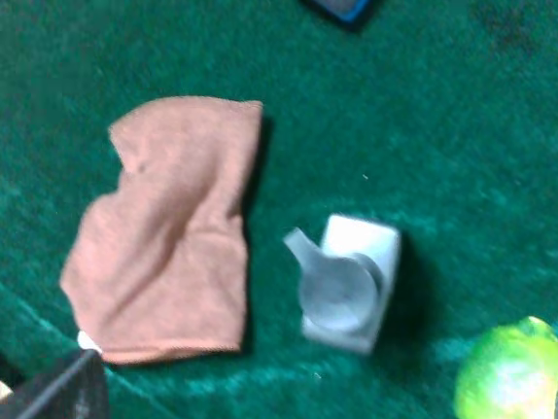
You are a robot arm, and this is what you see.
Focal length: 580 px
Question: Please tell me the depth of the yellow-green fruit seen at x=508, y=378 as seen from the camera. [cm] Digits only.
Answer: 30

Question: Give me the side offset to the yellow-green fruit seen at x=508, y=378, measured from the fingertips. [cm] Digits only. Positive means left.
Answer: -10

